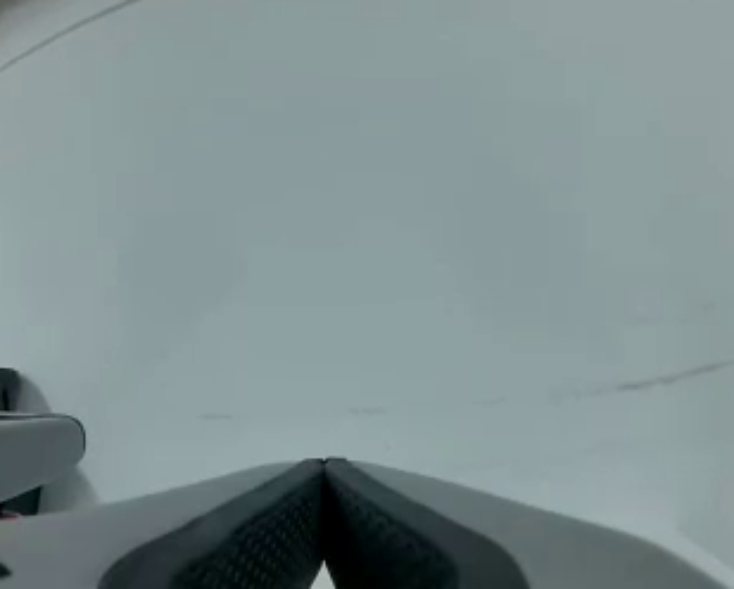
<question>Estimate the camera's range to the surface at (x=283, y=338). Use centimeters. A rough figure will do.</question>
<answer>61 centimeters from the camera.</answer>
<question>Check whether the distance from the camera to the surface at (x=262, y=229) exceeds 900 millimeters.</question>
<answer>No.</answer>
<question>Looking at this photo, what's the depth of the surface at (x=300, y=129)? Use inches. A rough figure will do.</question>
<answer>About 26 inches.</answer>
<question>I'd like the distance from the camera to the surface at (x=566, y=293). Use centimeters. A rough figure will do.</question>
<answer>Maybe 59 centimeters.</answer>
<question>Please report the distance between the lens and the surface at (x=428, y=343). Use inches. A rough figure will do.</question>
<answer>Depth: 24 inches.</answer>
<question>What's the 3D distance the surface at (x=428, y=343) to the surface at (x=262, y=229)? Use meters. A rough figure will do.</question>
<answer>About 0.36 meters.</answer>
